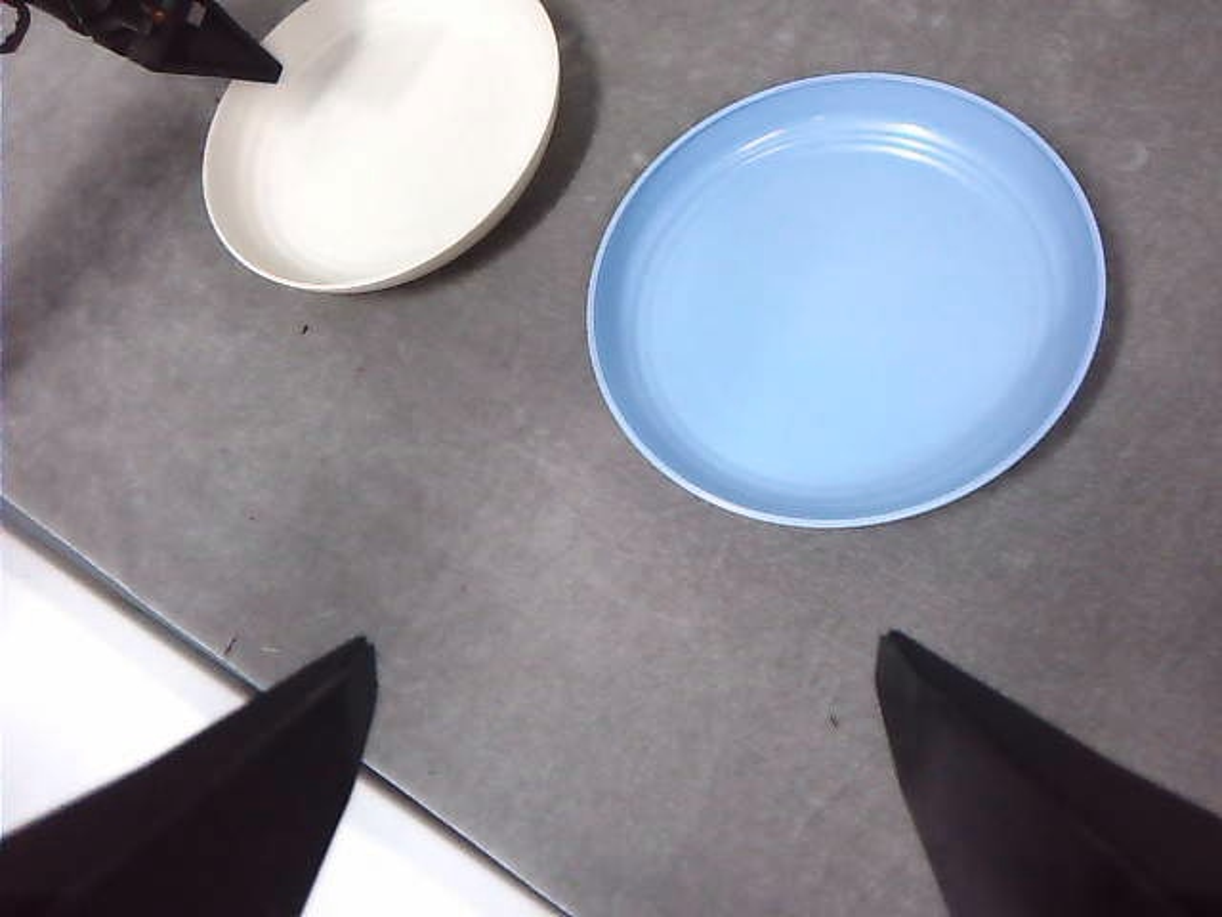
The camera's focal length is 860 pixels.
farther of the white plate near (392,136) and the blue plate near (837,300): the white plate
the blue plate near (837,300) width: 199 millimetres
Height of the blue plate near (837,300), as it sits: 22 millimetres
